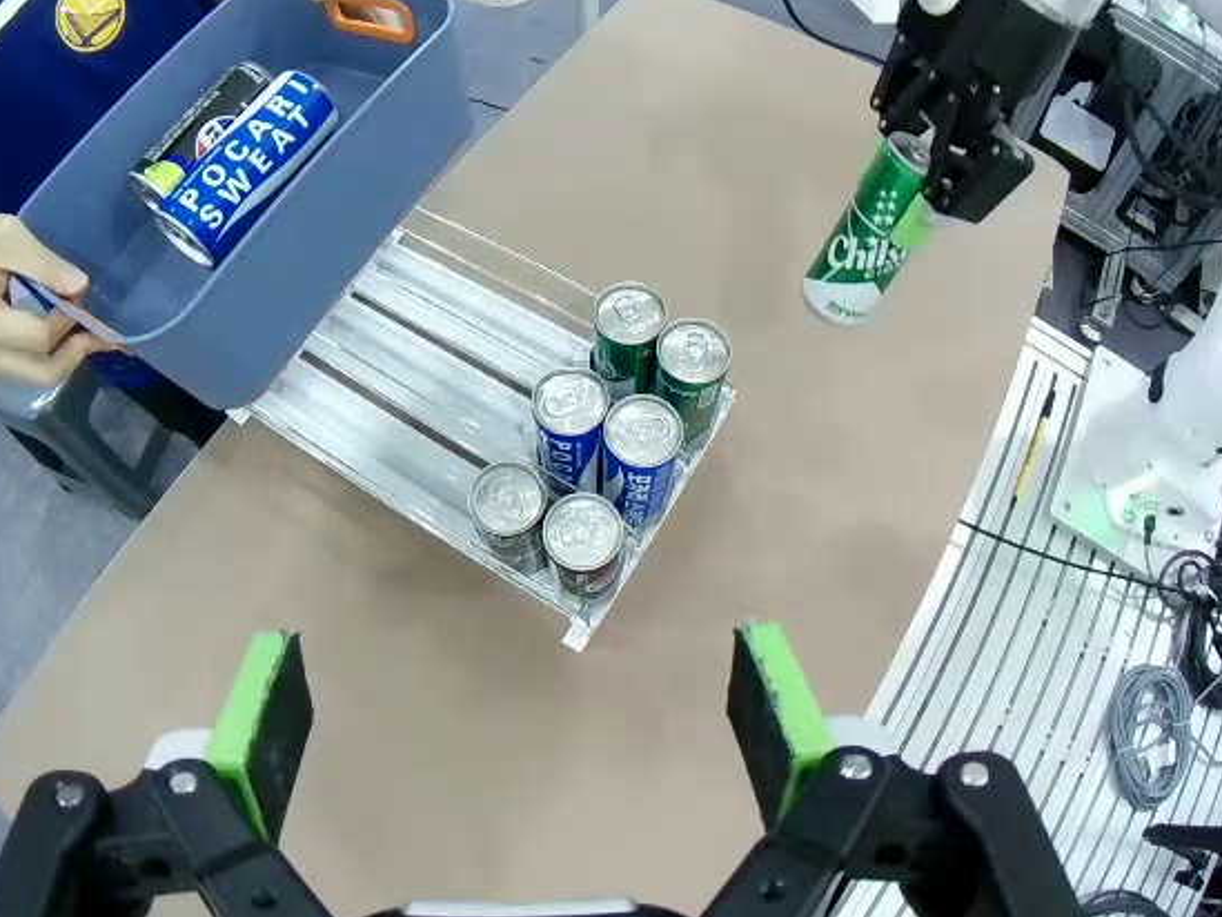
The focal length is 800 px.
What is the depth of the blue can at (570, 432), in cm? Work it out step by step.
Physical size ≈ 3.9 cm
Edges: (539, 432), (599, 432)
Size in the image = 599 − 539 = 60 px
Depth = focal length × physical size / size in the image = 800 × 3.9 / 60 = 52.0 cm
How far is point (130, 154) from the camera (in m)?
0.48
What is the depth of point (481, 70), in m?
2.16
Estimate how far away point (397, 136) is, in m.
0.45
